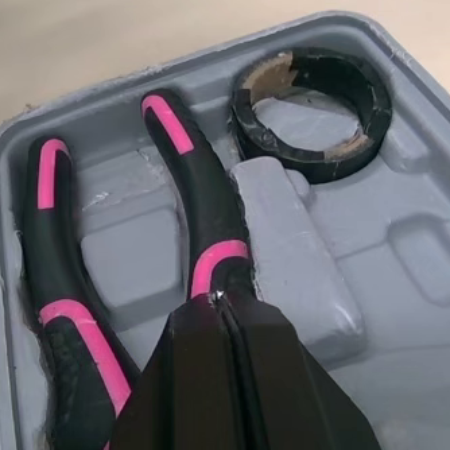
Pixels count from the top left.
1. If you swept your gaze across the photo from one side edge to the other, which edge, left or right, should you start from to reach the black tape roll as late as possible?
left
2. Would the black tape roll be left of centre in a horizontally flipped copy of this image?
yes
